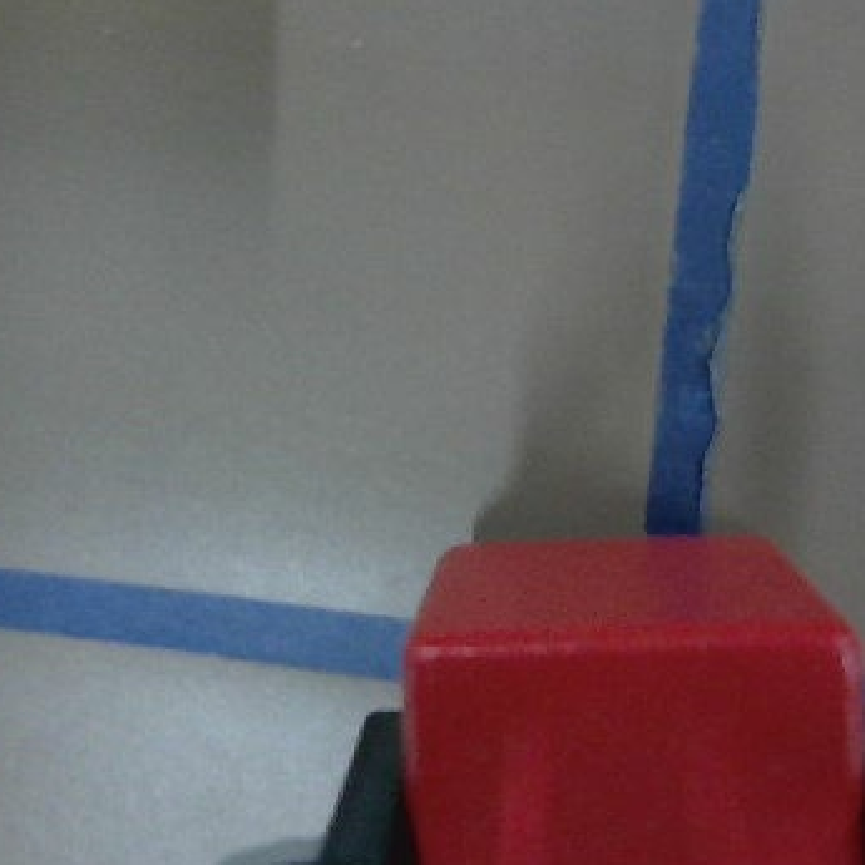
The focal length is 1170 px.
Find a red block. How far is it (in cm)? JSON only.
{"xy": [635, 713], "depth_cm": 12.2}
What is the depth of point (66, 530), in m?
0.186
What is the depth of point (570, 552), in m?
0.162
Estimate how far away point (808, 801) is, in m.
0.123
